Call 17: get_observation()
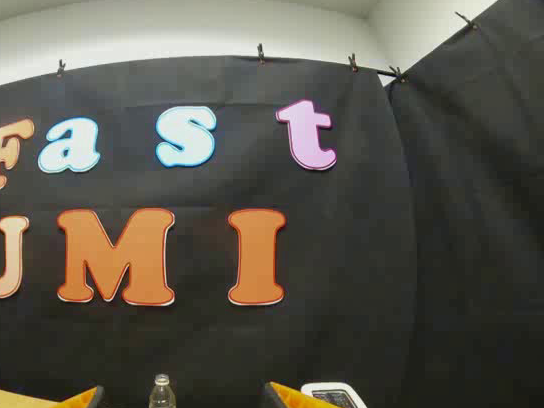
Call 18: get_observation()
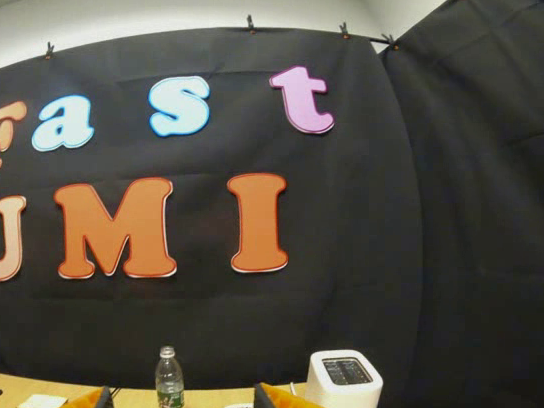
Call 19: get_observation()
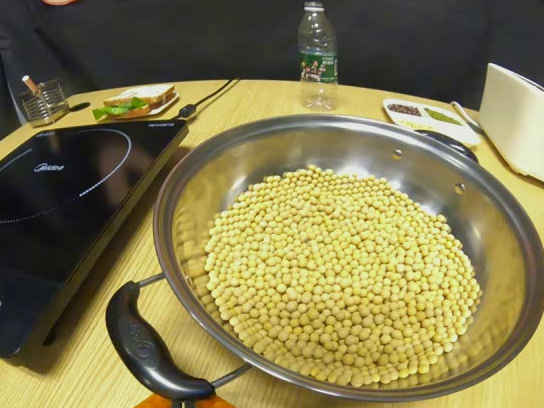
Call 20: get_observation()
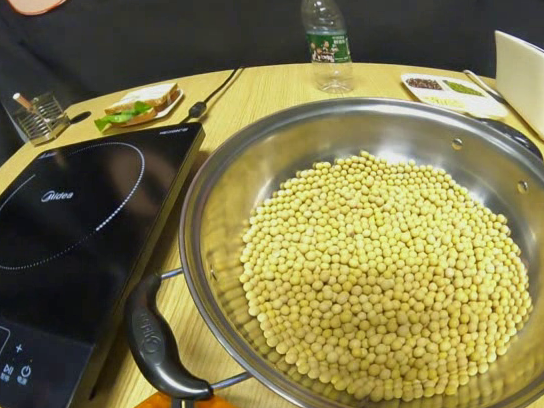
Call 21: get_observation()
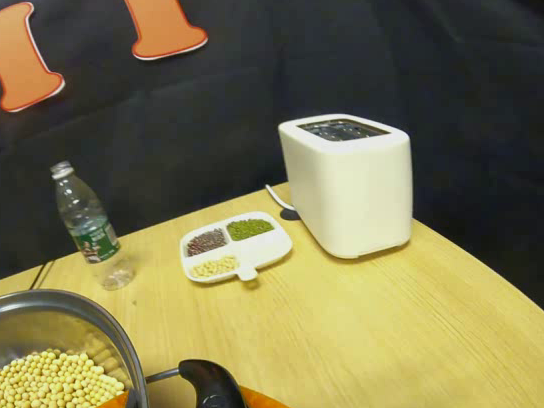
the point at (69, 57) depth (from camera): 501 mm
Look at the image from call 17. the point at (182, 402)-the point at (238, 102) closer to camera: The point at (182, 402)
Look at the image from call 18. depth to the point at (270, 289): 868 mm
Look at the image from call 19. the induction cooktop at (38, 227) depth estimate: 215 mm
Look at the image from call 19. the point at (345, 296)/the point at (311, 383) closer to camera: The point at (311, 383)
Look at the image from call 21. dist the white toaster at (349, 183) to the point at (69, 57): 596 mm
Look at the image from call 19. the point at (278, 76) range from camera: 771 mm
